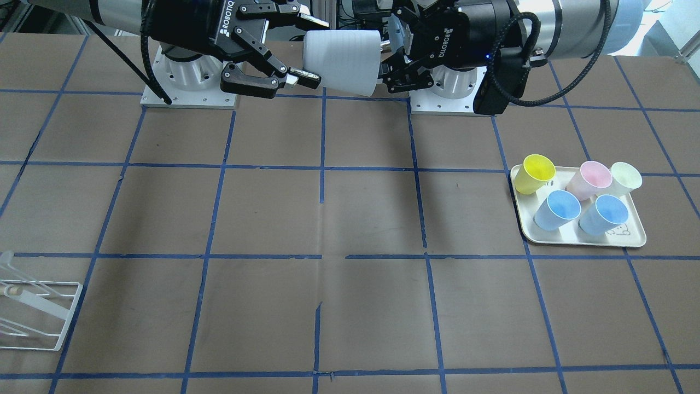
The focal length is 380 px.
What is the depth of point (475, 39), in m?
0.41
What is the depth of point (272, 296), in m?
0.80
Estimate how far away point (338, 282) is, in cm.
82.8
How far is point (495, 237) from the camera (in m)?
0.90
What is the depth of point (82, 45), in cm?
114.1
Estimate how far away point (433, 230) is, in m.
0.90
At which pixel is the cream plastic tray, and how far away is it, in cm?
(629, 231), 91.2 cm
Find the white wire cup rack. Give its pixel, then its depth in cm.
(64, 301), 77.4 cm
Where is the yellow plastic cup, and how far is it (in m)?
(535, 171), 0.945 m
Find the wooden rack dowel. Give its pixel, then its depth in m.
(10, 290), 0.613 m
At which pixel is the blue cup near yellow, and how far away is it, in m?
(560, 206), 0.893 m
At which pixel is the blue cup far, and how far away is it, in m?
(608, 212), 0.888 m
